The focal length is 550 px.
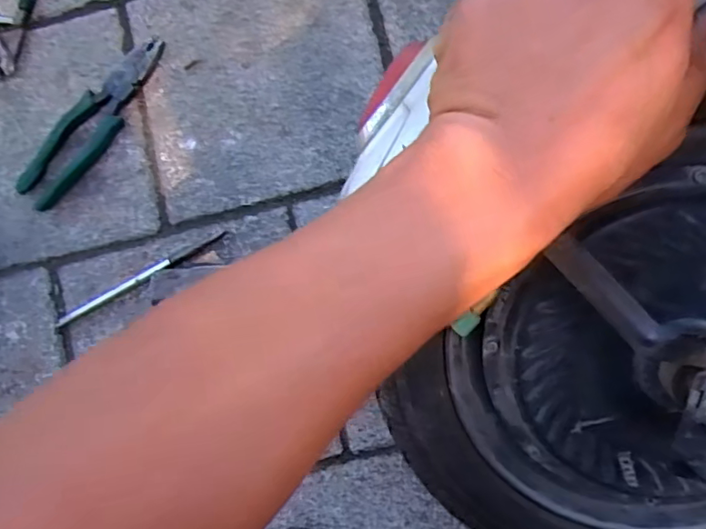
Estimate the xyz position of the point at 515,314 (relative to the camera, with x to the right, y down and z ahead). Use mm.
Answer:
(99, 30, 333)

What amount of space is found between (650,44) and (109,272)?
49.2cm

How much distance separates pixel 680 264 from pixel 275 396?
0.25 m

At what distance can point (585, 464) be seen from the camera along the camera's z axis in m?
0.35

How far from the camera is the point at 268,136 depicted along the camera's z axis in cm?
54.0

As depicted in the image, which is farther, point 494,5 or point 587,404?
point 587,404

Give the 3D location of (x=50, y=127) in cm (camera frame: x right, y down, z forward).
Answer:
(-31.0, -14.0, 55.7)

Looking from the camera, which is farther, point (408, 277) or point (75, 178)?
point (75, 178)

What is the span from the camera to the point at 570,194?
0.21 meters

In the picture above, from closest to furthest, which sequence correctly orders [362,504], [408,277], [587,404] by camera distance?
[408,277] → [587,404] → [362,504]

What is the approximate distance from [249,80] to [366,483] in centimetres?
40.6

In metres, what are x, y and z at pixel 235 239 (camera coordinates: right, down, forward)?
(-0.115, -0.024, 0.533)

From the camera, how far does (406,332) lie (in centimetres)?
19.4

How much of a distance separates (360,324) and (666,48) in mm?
157

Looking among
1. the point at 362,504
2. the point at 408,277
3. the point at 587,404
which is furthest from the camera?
the point at 362,504

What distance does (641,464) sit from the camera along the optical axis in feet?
1.12

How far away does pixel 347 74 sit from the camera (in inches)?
20.97

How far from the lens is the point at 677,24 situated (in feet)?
0.69

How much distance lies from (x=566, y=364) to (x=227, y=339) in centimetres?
23.2

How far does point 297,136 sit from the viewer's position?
0.54 meters

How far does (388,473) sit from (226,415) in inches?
15.17

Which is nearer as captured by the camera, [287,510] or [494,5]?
[494,5]

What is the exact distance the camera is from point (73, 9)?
568 millimetres
